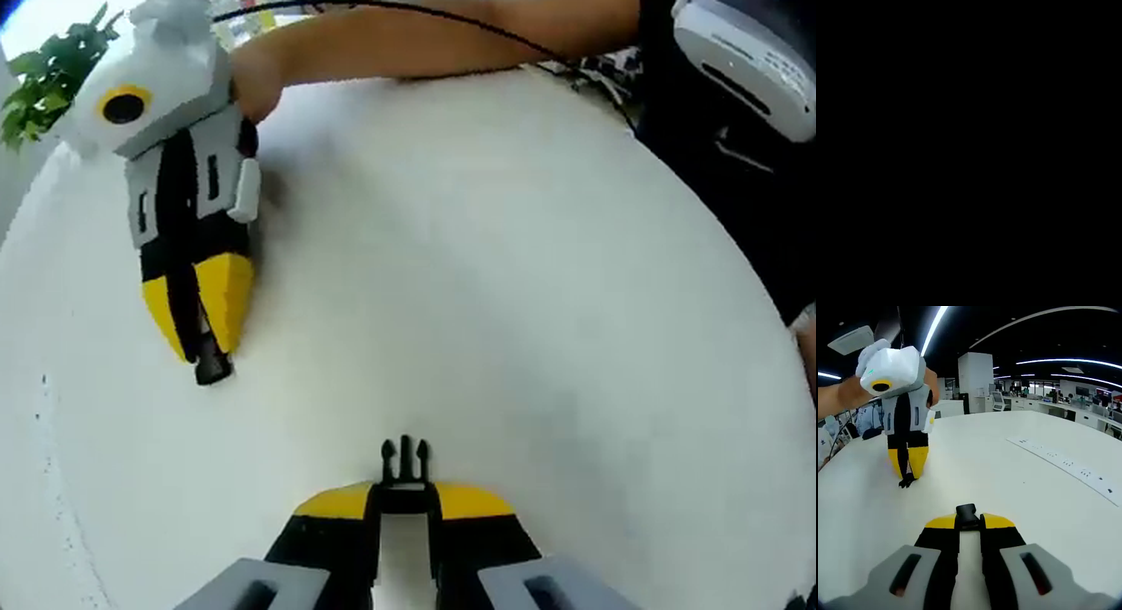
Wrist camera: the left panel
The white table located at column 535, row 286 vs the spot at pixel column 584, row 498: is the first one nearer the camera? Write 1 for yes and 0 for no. 0
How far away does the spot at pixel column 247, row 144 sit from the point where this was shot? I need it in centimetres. about 14.2 cm
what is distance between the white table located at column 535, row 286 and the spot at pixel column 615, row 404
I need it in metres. about 0.076 m
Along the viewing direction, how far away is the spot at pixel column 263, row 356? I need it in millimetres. about 150 mm
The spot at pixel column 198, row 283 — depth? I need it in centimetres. about 14.7 cm
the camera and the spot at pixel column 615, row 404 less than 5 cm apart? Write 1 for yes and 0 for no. 0
